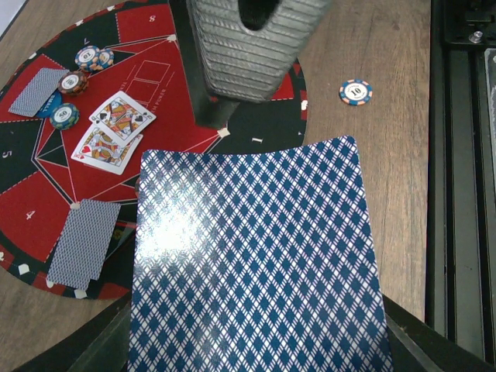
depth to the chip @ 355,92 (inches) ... 15.1
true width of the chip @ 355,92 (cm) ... 4.0
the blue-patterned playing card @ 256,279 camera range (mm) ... 72
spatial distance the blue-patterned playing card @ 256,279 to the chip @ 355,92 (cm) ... 36.7
